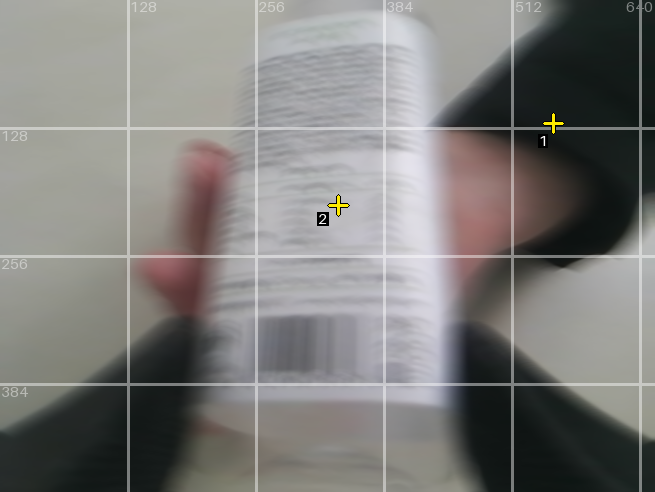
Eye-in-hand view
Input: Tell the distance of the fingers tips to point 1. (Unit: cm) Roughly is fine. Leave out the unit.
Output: 13
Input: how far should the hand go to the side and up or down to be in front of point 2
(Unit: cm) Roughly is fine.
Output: 0 to the right, 4 up
